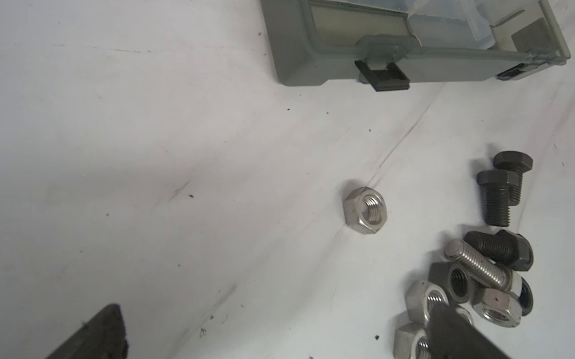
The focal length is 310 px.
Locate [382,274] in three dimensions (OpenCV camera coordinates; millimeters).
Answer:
(58, 54, 201)

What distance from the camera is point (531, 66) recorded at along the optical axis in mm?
271

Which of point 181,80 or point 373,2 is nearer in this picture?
point 181,80

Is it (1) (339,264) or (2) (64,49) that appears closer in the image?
(2) (64,49)

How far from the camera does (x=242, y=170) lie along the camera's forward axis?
0.169m

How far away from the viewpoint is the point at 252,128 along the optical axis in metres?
0.177

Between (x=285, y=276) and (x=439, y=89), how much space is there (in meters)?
0.203

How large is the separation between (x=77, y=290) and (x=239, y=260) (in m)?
0.069

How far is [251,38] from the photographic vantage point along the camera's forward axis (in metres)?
0.187

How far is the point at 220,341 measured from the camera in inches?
5.90

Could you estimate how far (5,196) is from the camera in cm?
12.1

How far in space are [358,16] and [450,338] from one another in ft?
0.712

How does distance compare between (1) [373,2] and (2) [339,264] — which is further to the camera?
(1) [373,2]

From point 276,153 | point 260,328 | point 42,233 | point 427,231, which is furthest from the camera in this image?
point 427,231

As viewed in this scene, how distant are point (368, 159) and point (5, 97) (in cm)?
19.8

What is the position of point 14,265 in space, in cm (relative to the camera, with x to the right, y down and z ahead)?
(-10.5, 3.0, 12.0)

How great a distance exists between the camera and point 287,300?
0.168 metres

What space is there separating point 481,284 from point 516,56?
167 millimetres

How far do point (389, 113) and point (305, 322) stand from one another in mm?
147

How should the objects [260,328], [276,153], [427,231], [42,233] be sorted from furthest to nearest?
[427,231], [276,153], [260,328], [42,233]

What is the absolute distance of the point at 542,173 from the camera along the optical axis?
0.317m

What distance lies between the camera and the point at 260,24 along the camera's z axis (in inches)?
7.54

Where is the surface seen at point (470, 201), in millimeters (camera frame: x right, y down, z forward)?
(147, 15, 256)
